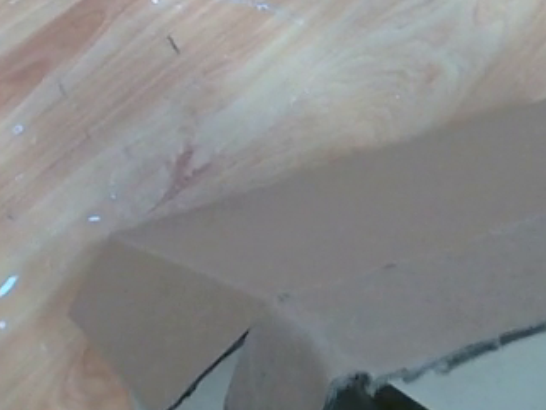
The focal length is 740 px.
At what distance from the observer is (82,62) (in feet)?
0.849

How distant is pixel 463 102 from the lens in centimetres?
31.4

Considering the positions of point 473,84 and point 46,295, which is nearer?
point 46,295

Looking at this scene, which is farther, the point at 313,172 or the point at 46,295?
the point at 313,172

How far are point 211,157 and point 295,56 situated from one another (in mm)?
52

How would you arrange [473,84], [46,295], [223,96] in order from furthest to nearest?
[473,84], [223,96], [46,295]

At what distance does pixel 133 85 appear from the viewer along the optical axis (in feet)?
0.868

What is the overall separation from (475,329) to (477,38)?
0.754 feet

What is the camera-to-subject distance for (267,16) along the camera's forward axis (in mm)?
287

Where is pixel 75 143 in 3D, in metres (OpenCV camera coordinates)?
(-0.069, -0.022, 0.254)

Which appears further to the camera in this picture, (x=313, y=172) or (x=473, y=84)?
(x=473, y=84)

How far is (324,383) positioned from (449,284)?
0.031m

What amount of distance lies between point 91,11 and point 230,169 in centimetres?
7.5

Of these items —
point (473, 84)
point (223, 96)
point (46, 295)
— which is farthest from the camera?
point (473, 84)

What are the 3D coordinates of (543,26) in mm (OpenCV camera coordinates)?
(110, -73, 333)

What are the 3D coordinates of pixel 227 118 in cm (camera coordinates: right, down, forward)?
(-1.8, -3.2, 27.6)

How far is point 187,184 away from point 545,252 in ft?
0.512

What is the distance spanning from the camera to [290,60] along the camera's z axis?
0.288 meters

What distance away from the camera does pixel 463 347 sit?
109 millimetres

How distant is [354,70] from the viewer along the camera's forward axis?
0.977 ft

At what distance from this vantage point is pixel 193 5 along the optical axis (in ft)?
0.907

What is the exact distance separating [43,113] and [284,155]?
0.090m

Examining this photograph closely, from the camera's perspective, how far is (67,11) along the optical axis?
25.9 centimetres
